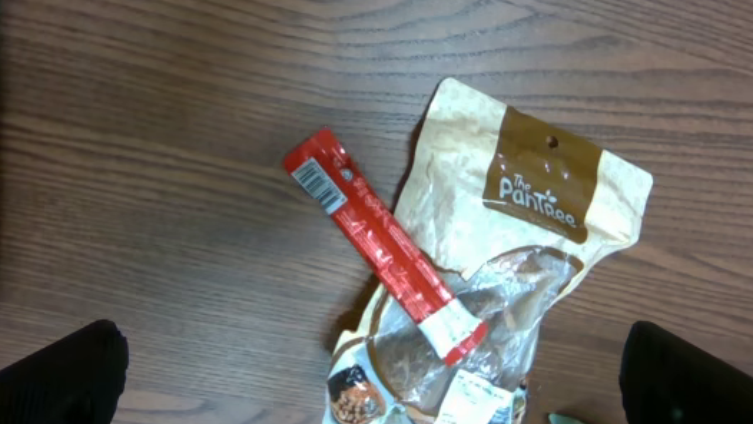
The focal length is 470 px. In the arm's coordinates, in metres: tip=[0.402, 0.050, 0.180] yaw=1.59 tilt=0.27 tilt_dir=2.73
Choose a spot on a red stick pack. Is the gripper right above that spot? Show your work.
Red stick pack: at (322, 168)
Going straight down, the gripper lands at: (330, 178)
Offset right in the picture ≈ -0.004 m
Offset up in the picture ≈ 0.005 m
Picture right, in the arm's axes = (cos(yaw), sin(yaw)) = (cos(1.59), sin(1.59)) = (-0.019, 1.000)
Picture up, in the arm's axes = (-sin(yaw), cos(yaw)) = (-1.000, -0.019)
Move = offset right × picture right + offset up × picture up = -0.004 × (-0.019, 1.000) + 0.005 × (-1.000, -0.019) = (-0.005, -0.004) m
New position = tip + move = (0.402, 0.050) + (-0.005, -0.004) = (0.397, 0.046) m
Distance to move = √((-0.005)² + (-0.004)²) = 0.006 m
Lined up (within 0.02 m)? 0.006 < 0.02, so yes
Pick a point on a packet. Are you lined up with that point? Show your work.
Packet: at (523, 202)
Going straight down, the gripper lands at: (330, 178)
Offset right in the picture ≈ 0.108 m
Offset up in the picture ≈ -0.012 m
Picture right, in the arm's axes = (cos(yaw), sin(yaw)) = (cos(1.59), sin(1.59)) = (-0.019, 1.000)
Picture up, in the arm's axes = (-sin(yaw), cos(yaw)) = (-1.000, -0.019)
Move = offset right × picture right + offset up × picture up = 0.108 × (-0.019, 1.000) + (-0.012) × (-1.000, -0.019) = (0.010, 0.108) m
New position = tip + move = (0.402, 0.050) + (0.010, 0.108) = (0.412, 0.158) m
Distance to move = √(0.010² + 0.108²) = 0.108 m
Lined up (within 0.02 m)? 0.108 ≥ 0.02, so no
